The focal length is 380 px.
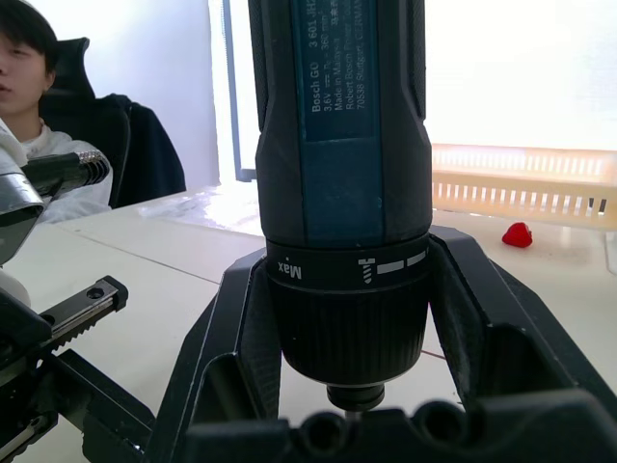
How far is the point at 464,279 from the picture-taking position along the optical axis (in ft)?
0.224

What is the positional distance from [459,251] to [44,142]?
1.013 m

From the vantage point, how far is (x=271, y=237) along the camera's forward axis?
77 millimetres

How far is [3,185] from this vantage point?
8.8cm

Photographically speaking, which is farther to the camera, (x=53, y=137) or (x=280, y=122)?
(x=53, y=137)

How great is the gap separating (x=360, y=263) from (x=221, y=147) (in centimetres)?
98.1

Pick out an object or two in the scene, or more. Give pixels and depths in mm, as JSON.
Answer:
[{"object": "person", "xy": [29, 68], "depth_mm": 816}]

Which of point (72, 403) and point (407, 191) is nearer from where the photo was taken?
point (407, 191)

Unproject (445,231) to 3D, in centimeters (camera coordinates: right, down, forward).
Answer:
(3.2, 0.0, 8.6)

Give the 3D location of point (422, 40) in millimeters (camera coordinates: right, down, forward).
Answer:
(22, -37, 71)

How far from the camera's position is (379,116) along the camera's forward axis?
0.217ft

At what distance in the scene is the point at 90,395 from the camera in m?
0.116

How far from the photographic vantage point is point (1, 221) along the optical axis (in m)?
0.094

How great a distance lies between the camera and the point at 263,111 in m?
0.072

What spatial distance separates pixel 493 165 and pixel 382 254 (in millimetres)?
710

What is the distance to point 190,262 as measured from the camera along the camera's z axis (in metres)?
0.386

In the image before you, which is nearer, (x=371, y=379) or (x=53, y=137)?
(x=371, y=379)

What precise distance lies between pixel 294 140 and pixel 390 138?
1.7cm
